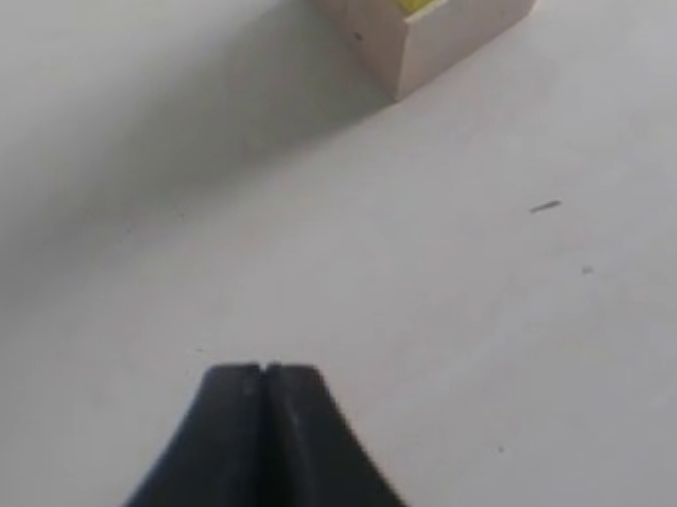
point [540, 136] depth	45.1cm
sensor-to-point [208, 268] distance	43.6cm
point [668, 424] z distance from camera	42.1cm
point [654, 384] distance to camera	42.5cm
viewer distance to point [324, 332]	42.9cm
